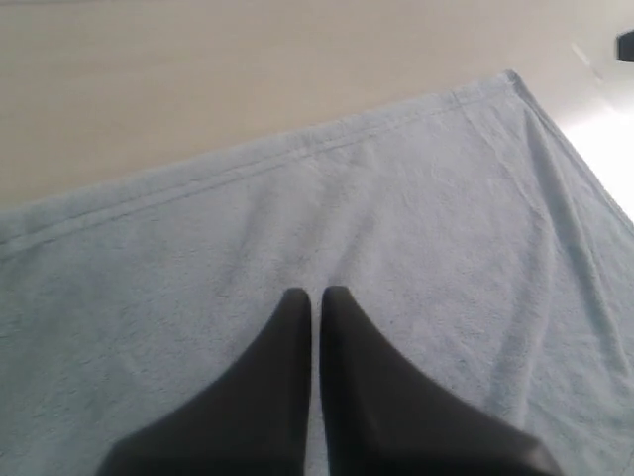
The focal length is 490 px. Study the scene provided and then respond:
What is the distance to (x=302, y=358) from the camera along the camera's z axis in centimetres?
8.5

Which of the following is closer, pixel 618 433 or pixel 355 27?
pixel 618 433

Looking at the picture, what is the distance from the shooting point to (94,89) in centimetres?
29.8

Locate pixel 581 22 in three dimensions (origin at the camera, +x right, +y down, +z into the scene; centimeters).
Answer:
(44.7, -32.5, 82.8)

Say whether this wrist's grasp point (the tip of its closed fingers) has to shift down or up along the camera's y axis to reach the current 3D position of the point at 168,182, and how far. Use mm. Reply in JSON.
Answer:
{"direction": "up", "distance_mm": 51}

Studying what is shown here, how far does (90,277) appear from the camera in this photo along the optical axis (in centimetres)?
24.2

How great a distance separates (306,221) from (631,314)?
334 mm

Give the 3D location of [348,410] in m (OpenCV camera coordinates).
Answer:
(0.005, 0.026, 0.067)

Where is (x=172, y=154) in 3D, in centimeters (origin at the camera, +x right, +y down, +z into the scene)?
(-8.8, -3.8, 30.1)

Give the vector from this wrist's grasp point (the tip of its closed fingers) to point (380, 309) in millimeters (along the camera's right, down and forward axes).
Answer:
(41, 29, 197)

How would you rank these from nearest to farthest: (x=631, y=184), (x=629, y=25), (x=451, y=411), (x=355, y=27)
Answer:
1. (x=451, y=411)
2. (x=355, y=27)
3. (x=631, y=184)
4. (x=629, y=25)

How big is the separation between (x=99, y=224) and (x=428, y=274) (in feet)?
0.721

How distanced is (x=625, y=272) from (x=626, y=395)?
13.9 centimetres

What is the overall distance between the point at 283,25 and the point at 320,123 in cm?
10.6

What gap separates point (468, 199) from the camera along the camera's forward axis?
421 mm

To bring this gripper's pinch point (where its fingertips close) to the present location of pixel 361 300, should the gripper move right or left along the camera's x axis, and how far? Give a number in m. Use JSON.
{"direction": "right", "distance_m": 0.028}

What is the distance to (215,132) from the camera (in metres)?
0.326

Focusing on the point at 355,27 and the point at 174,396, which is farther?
the point at 355,27

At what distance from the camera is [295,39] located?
0.421 m

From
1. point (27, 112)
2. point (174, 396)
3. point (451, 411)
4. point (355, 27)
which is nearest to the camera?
point (451, 411)

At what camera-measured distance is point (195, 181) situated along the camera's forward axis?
11.74 inches

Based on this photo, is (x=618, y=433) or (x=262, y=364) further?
(x=618, y=433)

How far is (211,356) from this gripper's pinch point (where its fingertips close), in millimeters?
148

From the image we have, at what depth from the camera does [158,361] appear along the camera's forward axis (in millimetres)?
237

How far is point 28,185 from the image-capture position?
25.0cm

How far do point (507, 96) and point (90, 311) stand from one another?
49.4 cm

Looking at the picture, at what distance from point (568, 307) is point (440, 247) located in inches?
5.22
